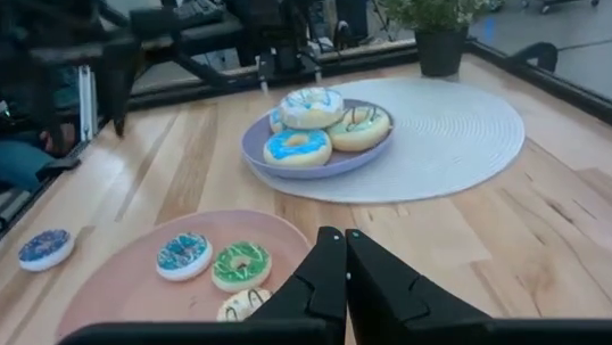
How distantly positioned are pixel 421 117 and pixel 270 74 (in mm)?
330

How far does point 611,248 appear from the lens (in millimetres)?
279

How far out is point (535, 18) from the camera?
11.232 ft

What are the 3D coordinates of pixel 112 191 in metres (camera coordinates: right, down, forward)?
(-0.251, 0.025, 0.476)

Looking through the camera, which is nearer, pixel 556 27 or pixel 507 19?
pixel 556 27

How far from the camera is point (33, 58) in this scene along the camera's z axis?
0.29 metres

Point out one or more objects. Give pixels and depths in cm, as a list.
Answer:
- white placemat (478, 142): 43.9 cm

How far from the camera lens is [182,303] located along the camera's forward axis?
0.953 feet

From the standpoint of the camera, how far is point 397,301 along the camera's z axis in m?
0.06

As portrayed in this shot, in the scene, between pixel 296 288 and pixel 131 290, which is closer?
pixel 296 288

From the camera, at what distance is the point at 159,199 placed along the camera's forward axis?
1.451 ft

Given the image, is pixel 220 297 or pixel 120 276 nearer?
pixel 220 297

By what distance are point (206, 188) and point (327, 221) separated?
16.9 cm

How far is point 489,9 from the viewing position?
0.58 meters

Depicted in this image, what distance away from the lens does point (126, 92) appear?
327 millimetres

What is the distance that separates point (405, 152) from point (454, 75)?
0.28 meters

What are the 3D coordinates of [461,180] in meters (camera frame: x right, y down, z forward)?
(0.161, 0.008, 0.380)

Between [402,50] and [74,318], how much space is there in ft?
2.32
